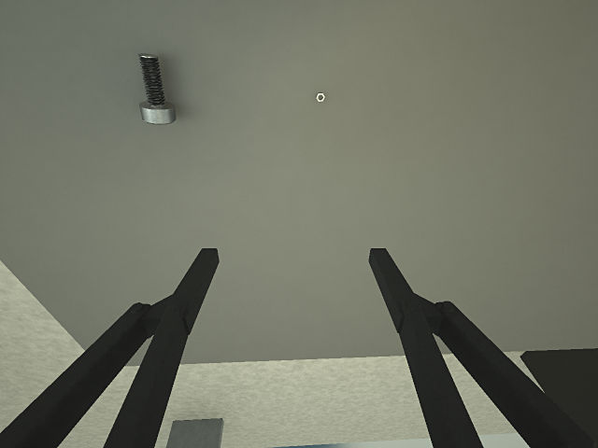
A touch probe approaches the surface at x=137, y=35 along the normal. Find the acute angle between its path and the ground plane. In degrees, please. 90°
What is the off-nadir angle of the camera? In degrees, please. 38°
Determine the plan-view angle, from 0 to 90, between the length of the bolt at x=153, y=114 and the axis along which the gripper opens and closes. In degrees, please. 83°
